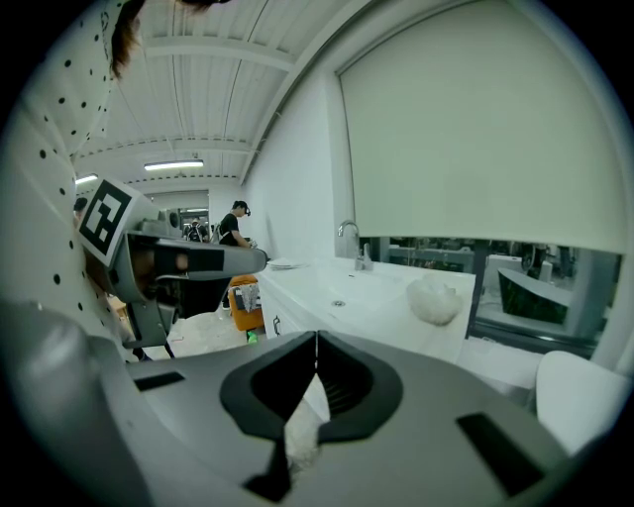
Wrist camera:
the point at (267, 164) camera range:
204 cm
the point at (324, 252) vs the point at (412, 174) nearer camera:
The point at (412, 174)
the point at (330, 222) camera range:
102 cm
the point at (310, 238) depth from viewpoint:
125 cm
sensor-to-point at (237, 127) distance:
186 cm
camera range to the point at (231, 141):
219 cm
